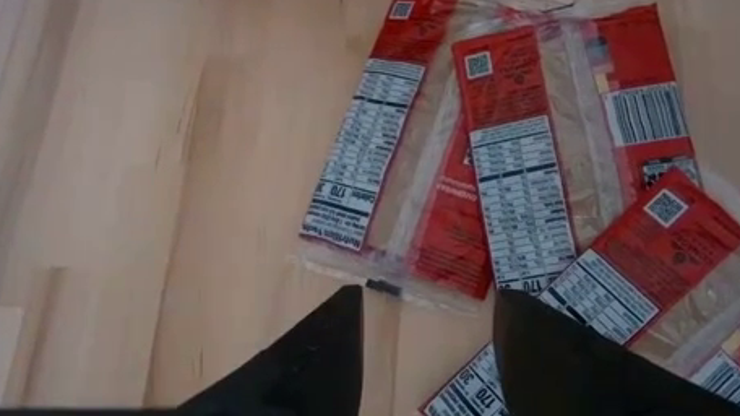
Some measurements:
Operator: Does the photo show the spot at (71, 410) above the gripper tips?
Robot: No.
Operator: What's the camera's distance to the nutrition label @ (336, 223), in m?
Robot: About 0.272 m.
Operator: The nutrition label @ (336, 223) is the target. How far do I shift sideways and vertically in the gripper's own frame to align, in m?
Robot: Left: 0.037 m, down: 0.038 m.
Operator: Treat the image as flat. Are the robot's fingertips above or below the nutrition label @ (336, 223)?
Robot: Below.
